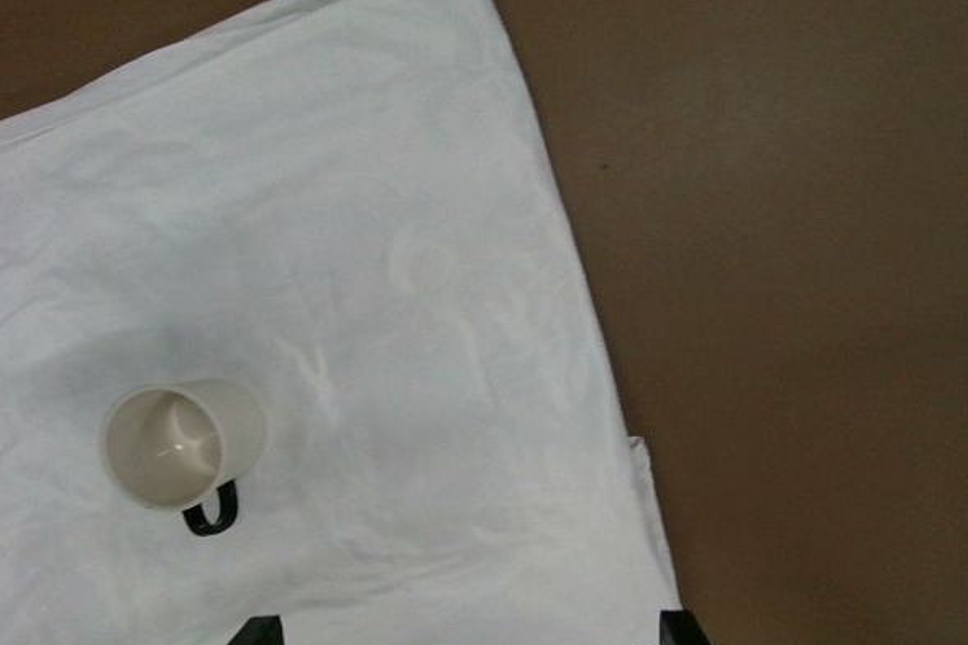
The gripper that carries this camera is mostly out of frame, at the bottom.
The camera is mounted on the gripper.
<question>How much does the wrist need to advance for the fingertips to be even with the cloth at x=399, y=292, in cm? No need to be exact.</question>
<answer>About 38cm.</answer>
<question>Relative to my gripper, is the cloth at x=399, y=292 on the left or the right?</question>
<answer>Easy: left.</answer>
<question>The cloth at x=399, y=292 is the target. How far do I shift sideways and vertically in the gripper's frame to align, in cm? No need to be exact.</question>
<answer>The gripper should go 8cm to the left and 10cm up.</answer>
